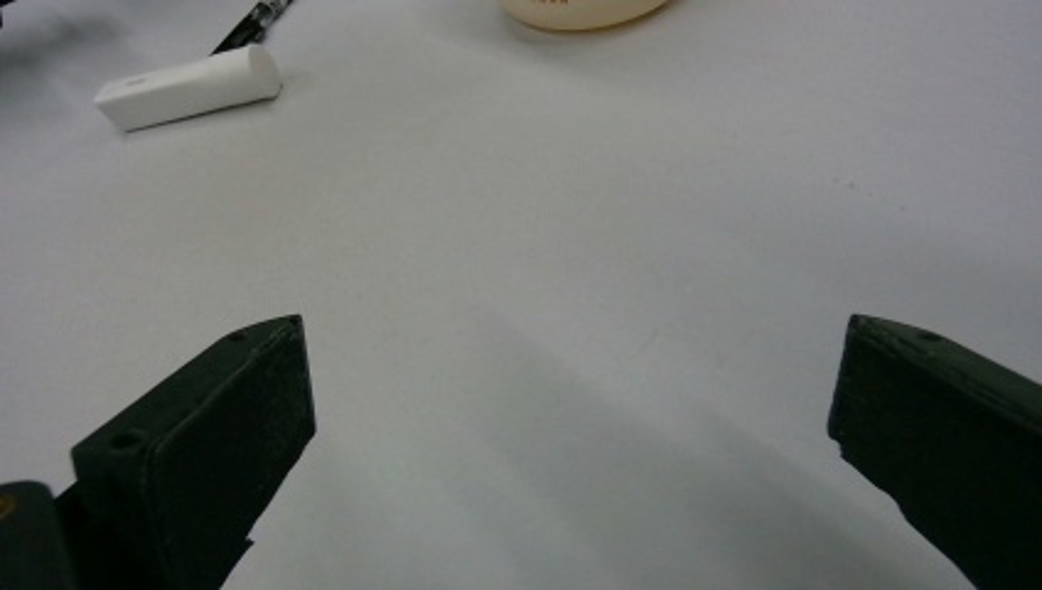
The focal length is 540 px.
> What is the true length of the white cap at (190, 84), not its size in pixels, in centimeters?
9.2 cm
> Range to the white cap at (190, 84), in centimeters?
25.6 cm
